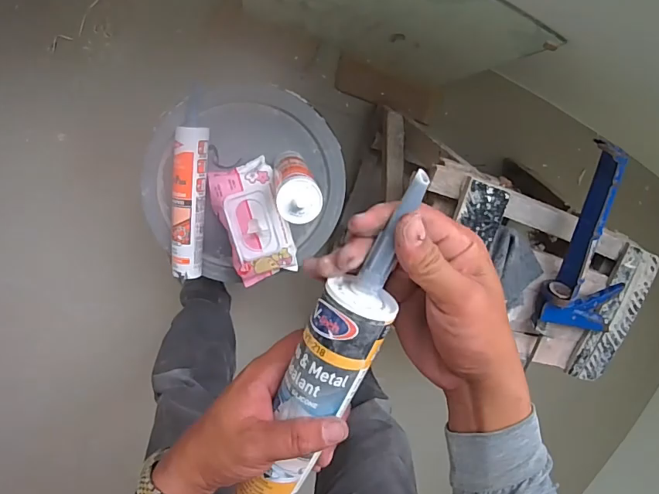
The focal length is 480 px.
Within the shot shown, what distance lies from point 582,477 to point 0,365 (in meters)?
2.11

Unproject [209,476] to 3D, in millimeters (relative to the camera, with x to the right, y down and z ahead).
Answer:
(-84, 159, 296)

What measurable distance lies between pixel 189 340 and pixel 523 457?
638 millimetres

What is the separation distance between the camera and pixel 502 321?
278 mm

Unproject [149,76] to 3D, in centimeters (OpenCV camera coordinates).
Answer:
(-36.9, -36.2, 89.9)

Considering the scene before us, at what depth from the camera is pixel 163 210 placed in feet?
2.19

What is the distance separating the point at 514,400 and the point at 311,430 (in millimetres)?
134

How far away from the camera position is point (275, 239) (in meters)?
0.67

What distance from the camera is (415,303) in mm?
311

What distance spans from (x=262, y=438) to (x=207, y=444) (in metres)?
0.04

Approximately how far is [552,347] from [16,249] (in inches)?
46.28

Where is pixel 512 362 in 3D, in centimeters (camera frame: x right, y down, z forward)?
(11.8, 7.2, 28.2)

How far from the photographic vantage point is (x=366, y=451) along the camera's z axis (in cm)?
64.5

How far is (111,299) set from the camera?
1.10 meters

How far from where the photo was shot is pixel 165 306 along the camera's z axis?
1.16 m

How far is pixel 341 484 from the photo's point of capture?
1.983ft

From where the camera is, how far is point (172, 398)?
639 millimetres
